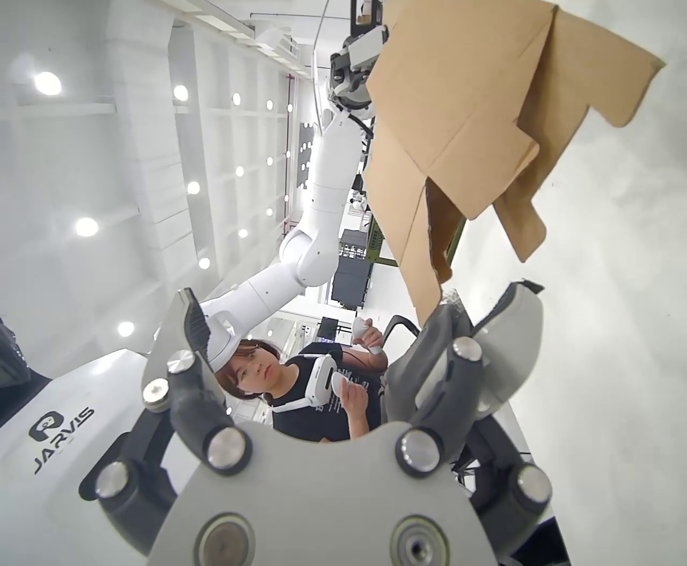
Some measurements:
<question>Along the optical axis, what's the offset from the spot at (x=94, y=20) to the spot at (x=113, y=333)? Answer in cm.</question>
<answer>90.8 centimeters</answer>
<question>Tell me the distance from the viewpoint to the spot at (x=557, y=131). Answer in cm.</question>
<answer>8.7 centimeters</answer>
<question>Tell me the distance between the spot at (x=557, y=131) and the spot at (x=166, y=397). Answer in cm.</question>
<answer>15.5 centimeters</answer>
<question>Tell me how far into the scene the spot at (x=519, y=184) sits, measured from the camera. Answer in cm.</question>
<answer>10.4 centimeters</answer>
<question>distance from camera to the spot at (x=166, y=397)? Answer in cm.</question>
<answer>6.8 centimeters</answer>
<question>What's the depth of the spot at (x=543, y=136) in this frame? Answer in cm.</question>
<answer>9.2 centimeters</answer>
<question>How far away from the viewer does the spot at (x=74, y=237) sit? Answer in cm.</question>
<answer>288.1 centimeters</answer>
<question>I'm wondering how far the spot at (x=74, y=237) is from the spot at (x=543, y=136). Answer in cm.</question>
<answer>436.9 centimeters</answer>
